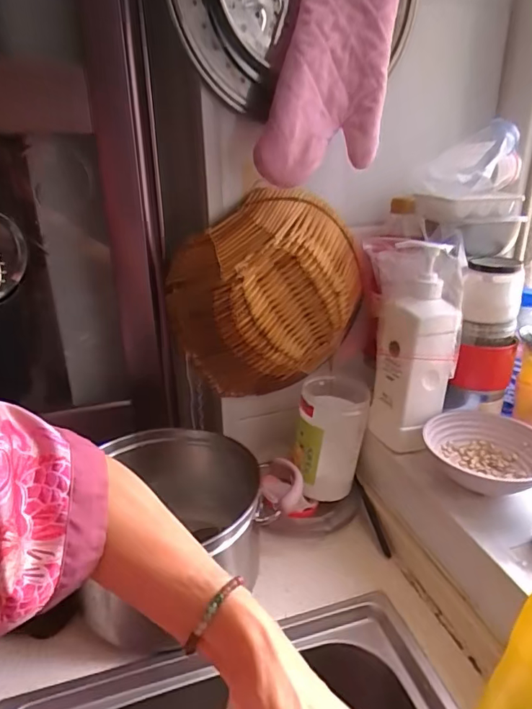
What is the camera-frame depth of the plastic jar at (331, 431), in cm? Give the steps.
Edge pixels: (339, 375), (319, 501)
Physical span parallel to the image plane ≈ 19.5 cm
Apparent span = √((339 − 319)² + (501 − 375)²) = 128 px
Focal length ≈ 490 px
Distance = focal length × physical span / apparent span = 490 × 19.5 / 128 = 74.6 cm
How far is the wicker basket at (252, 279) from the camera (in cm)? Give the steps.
Edge pixels: (261, 187), (261, 395)
Physical span parallel to the image plane ≈ 30.1 cm
Apparent span = 395 − 187 = 208 px
Distance = focal length × physical span / apparent span = 490 × 30.1 / 208 = 70.9 cm
